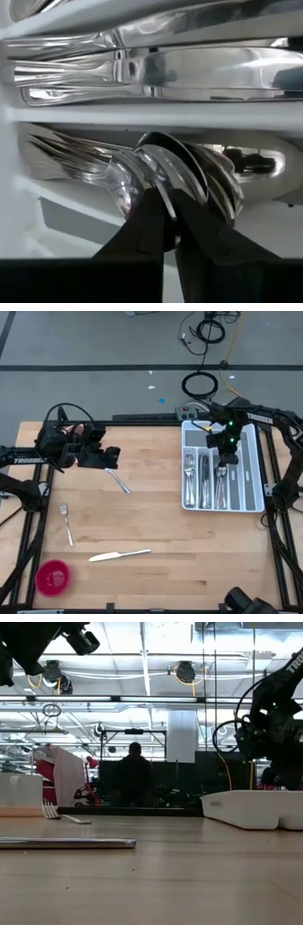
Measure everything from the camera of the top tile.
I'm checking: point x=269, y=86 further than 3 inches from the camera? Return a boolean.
True
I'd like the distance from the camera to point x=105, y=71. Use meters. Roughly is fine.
0.16
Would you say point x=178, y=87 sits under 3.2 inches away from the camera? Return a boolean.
False
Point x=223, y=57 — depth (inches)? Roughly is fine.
5
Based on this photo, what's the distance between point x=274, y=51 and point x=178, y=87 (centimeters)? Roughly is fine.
5
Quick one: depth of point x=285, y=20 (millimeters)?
117
